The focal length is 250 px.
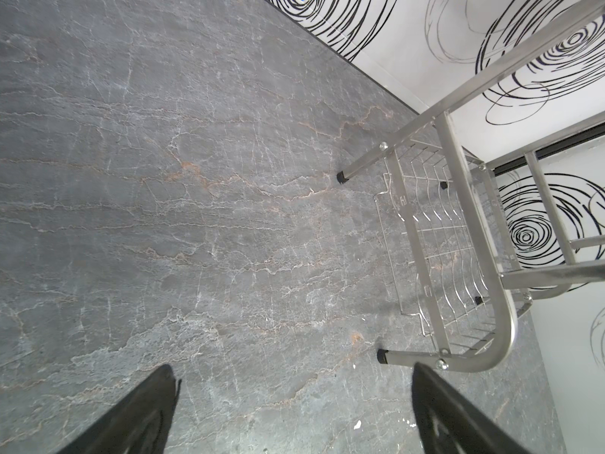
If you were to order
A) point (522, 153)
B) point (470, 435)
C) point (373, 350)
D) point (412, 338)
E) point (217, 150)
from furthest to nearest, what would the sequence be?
1. point (522, 153)
2. point (412, 338)
3. point (373, 350)
4. point (217, 150)
5. point (470, 435)

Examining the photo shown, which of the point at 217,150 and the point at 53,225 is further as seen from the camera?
the point at 217,150

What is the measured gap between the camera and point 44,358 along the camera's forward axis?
6.09 inches

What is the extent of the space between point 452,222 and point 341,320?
14.51 inches

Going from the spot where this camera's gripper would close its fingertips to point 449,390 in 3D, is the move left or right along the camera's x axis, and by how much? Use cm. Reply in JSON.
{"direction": "right", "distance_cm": 4.8}

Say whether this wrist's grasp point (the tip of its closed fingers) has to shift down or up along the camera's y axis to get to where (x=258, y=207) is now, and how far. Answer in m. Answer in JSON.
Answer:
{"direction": "up", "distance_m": 0.071}

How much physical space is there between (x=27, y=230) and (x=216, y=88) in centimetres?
20.8

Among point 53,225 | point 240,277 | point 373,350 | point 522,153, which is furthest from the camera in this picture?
point 522,153

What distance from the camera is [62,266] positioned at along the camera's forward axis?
171 millimetres

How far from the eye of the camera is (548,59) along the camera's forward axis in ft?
1.710

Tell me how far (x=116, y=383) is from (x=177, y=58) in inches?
11.14

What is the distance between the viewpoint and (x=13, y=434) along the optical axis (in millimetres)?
140

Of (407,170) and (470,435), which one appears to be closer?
(470,435)

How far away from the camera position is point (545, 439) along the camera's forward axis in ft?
1.718

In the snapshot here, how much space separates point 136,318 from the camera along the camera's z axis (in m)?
0.187

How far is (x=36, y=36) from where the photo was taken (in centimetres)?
19.7

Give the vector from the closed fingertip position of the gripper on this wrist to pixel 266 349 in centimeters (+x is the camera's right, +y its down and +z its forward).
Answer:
(-3.1, 5.7, 14.5)

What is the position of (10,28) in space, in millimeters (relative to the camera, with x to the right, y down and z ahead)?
(-224, -142, 189)

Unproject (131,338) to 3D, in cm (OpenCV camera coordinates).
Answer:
(-12.6, 7.7, 18.2)

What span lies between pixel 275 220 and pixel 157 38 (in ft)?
0.697

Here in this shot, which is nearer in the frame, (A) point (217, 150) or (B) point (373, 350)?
(A) point (217, 150)

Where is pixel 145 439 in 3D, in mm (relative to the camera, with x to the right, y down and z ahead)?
(-48, 60, 75)

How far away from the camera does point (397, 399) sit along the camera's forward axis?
0.319 metres

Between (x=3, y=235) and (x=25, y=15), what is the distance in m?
0.169

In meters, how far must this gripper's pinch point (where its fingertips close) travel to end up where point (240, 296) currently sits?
0.154

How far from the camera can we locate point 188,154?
0.243 metres

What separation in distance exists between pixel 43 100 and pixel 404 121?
0.545 metres
